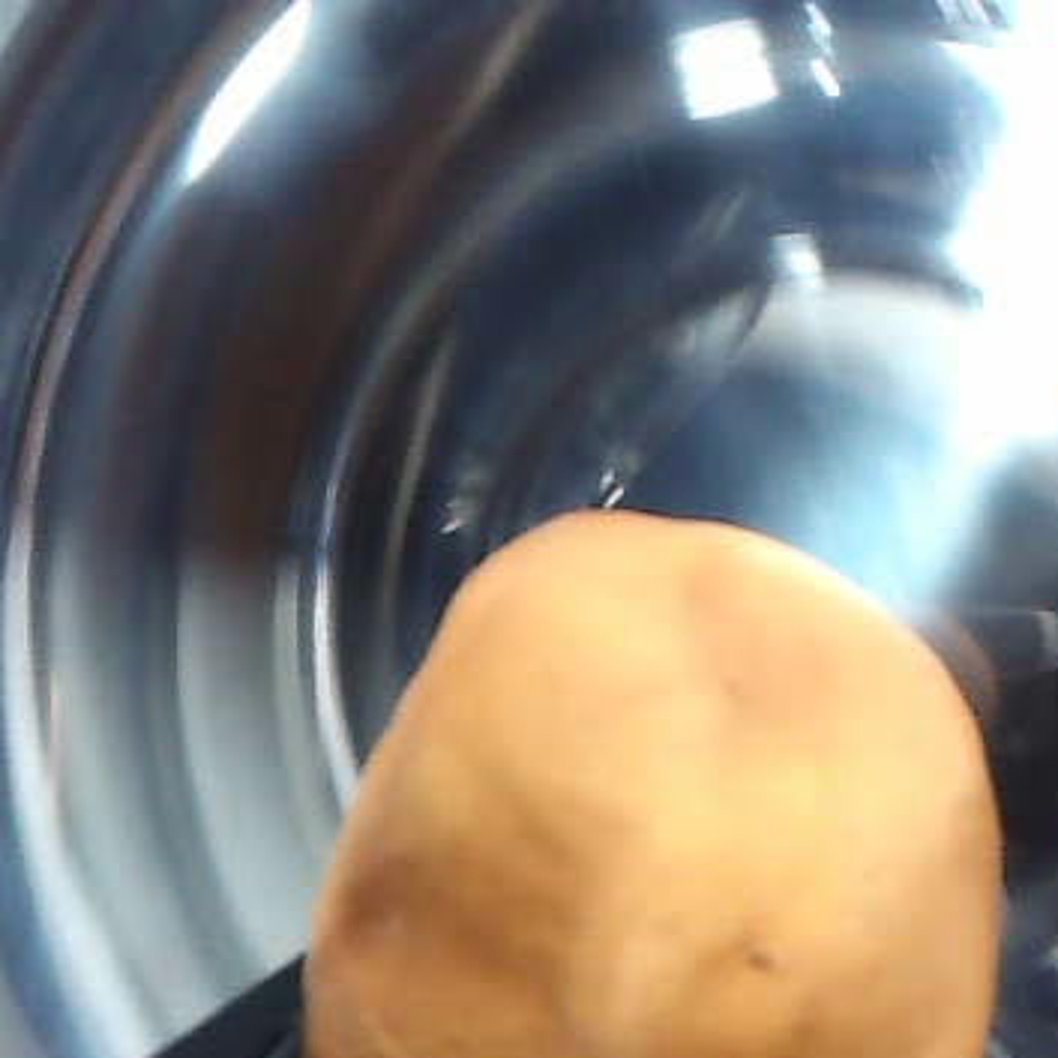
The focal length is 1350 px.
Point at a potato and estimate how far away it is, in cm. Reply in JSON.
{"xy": [654, 990], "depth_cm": 8.4}
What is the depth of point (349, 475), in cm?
23.9
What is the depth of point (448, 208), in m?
0.224
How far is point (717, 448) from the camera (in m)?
0.255
